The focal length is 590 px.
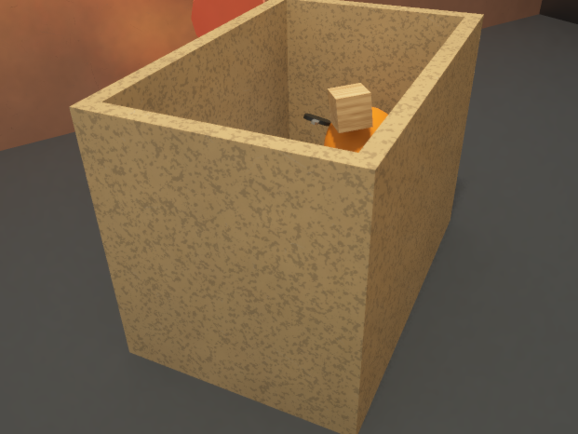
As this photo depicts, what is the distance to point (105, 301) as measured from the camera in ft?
1.783

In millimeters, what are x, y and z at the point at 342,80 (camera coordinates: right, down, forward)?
(54, -138, 594)

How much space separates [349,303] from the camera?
1.150 ft

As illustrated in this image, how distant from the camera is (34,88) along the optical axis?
78.4cm

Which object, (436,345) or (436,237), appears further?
(436,237)

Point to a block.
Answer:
(350,107)

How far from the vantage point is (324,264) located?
1.125ft

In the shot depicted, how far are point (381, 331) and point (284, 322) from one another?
0.241 ft

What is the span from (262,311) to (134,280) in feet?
0.352

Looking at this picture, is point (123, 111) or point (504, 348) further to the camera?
point (504, 348)

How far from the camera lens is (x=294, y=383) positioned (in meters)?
0.415

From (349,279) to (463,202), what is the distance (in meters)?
0.371

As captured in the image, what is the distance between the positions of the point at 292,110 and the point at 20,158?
388mm

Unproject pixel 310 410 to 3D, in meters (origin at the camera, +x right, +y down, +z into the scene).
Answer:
(0.015, 0.139, 0.423)

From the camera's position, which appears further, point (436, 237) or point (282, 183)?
point (436, 237)

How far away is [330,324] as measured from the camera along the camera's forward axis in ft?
1.205

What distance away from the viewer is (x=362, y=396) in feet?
1.326

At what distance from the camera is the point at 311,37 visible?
0.584 m
